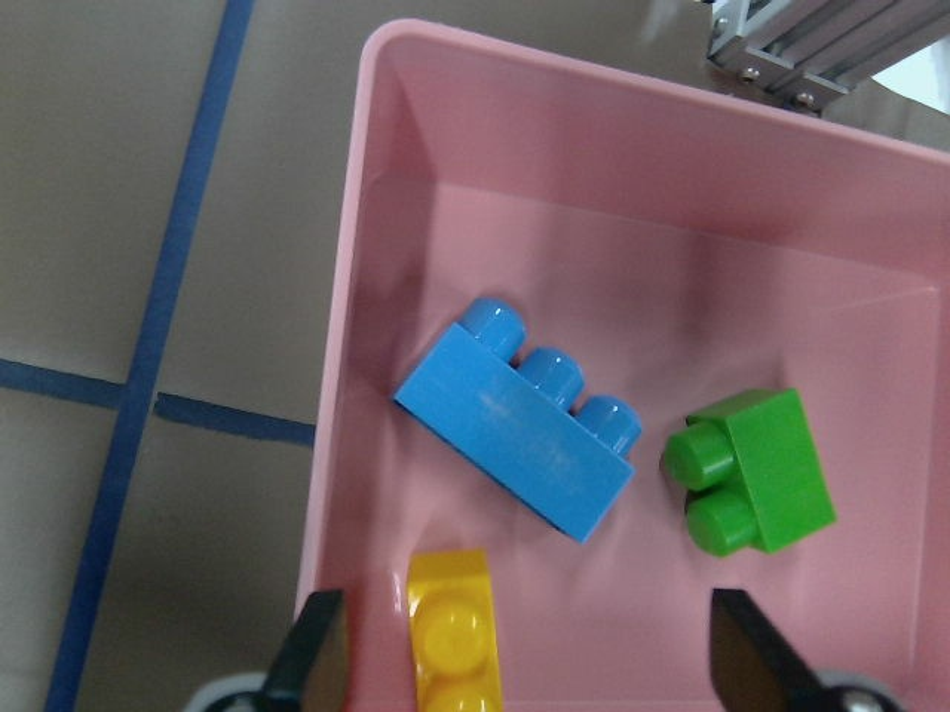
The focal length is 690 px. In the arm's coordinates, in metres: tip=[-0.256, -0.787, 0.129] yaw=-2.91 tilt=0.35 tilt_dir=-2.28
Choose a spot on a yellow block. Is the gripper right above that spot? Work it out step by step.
Yellow block: at (450, 582)
Spot straight below the gripper: (422, 525)
Error right in the image: about 0.004 m
Error up in the image: about -0.015 m
Image right, in the arm's axes = (cos(yaw), sin(yaw)) = (cos(-2.91), sin(-2.91)) = (-0.973, -0.230)
Image up, in the arm's axes = (-sin(yaw), cos(yaw)) = (0.230, -0.973)
Move = error right * image right + error up * image up = 0.004 * (-0.973, -0.230) + (-0.015) * (0.230, -0.973) = (-0.007, 0.014) m
Target = tip + move = (-0.256, -0.787) + (-0.007, 0.014) = (-0.263, -0.773) m
Length of the move = sqrt((-0.007)^2 + 0.014^2) = 0.016 m
Lined up (within 0.02 m)? 0.016 < 0.02, so yes
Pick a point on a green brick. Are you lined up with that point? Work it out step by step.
Green brick: at (747, 463)
Spot straight below the gripper: (422, 525)
Error right in the image: about 0.132 m
Error up in the image: about 0.023 m
Image right, in the arm's axes = (cos(yaw), sin(yaw)) = (cos(-2.91), sin(-2.91)) = (-0.973, -0.230)
Image up, in the arm's axes = (-sin(yaw), cos(yaw)) = (0.230, -0.973)
Move = error right * image right + error up * image up = 0.132 * (-0.973, -0.230) + 0.023 * (0.230, -0.973) = (-0.123, -0.053) m
Target = tip + move = (-0.256, -0.787) + (-0.123, -0.053) = (-0.379, -0.840) m
Length of the move = sqrt((-0.123)^2 + (-0.053)^2) = 0.134 m
Lined up (within 0.02 m)? 0.134 >= 0.02, so no
